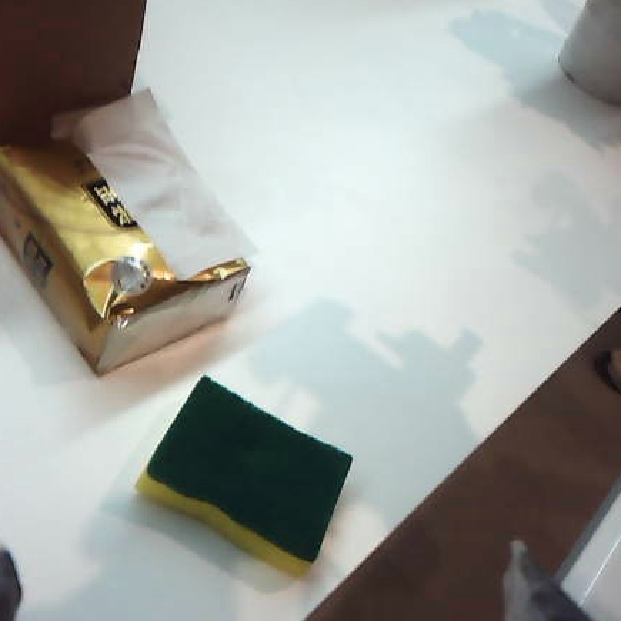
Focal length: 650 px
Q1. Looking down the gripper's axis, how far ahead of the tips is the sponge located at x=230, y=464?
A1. 8.0 in

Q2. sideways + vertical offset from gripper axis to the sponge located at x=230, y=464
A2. 1.7 in to the left, 6.4 in down

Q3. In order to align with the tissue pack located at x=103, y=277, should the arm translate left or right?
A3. Left

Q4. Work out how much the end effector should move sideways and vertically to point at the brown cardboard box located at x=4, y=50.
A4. 6.2 in to the left, 1.4 in up

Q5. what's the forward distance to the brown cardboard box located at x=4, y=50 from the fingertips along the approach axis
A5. 11.6 in

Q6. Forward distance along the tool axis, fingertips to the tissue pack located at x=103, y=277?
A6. 10.0 in

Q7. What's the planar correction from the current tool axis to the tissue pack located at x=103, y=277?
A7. 4.4 in to the left, 2.9 in down

